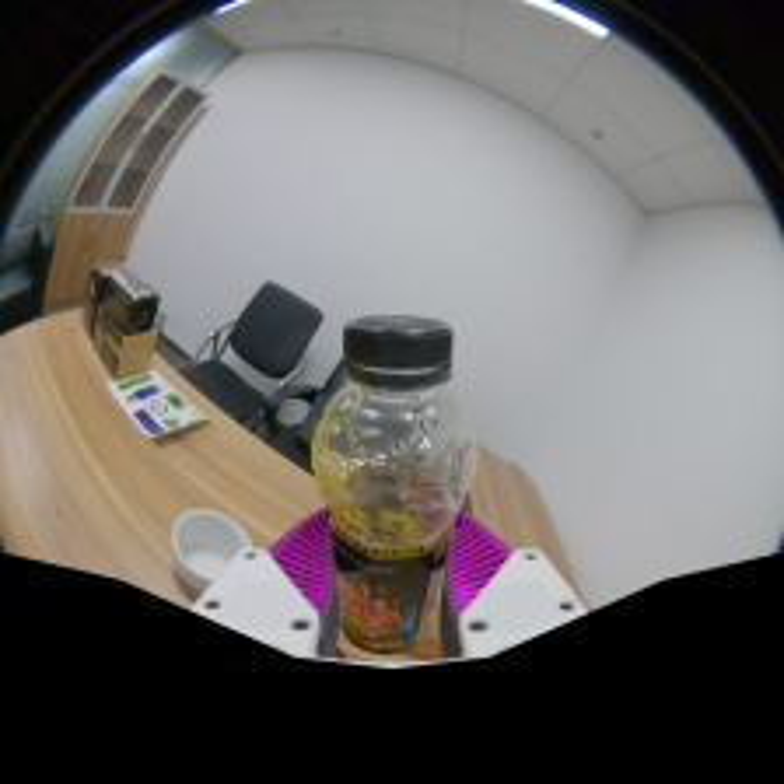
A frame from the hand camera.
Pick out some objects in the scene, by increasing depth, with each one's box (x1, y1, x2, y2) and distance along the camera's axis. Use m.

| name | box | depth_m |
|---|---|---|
| white cup | [172, 511, 252, 595] | 0.277 |
| black office chair | [262, 360, 343, 472] | 1.112 |
| black office chair | [182, 284, 322, 430] | 1.344 |

